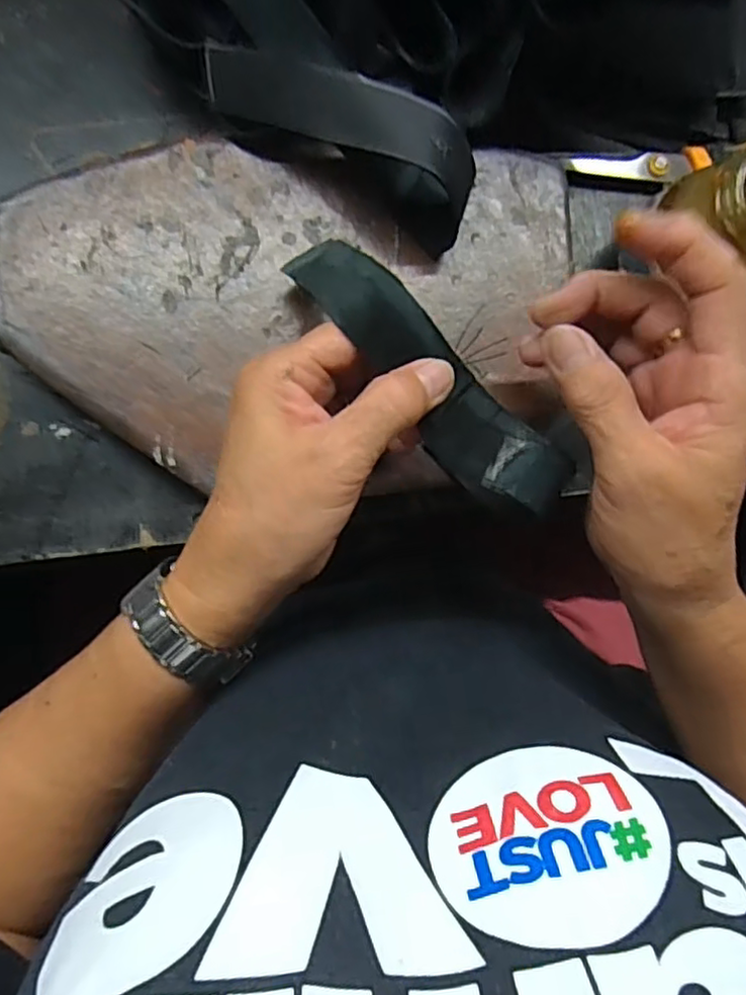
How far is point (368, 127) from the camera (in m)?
0.274
